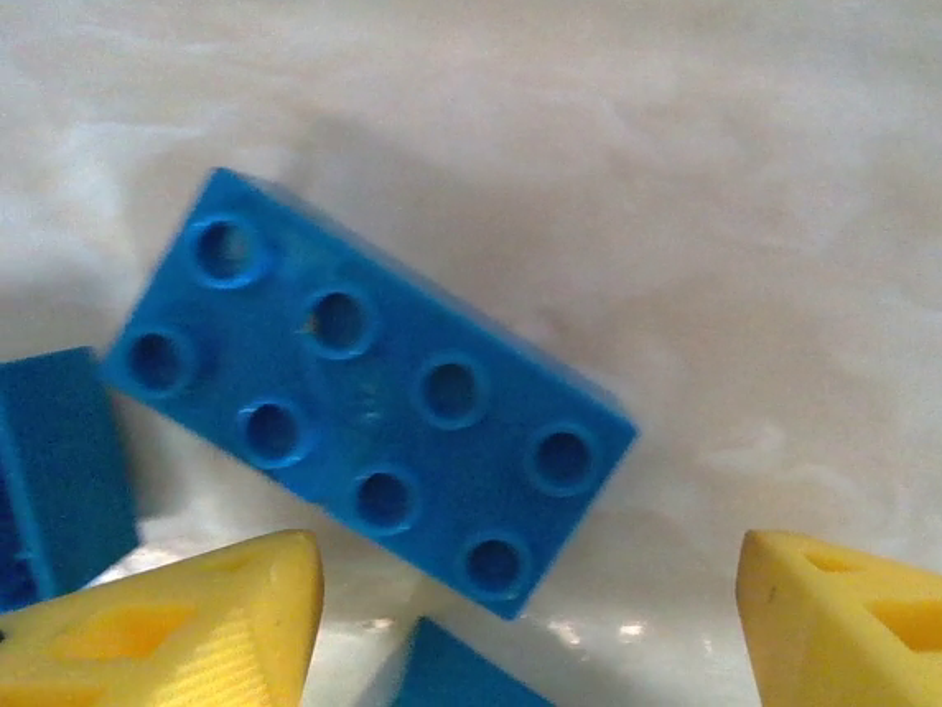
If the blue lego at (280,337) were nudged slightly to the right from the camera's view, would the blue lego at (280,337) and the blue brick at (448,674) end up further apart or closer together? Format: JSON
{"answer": "closer together"}
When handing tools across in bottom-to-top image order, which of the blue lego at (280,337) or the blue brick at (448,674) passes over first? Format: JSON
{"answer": "the blue brick"}
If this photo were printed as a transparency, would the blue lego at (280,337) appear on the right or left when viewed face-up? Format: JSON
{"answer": "left"}
